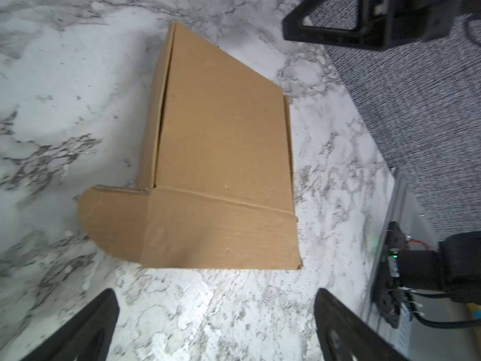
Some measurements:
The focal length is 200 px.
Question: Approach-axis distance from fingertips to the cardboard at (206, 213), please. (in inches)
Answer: Still 2.5 in.

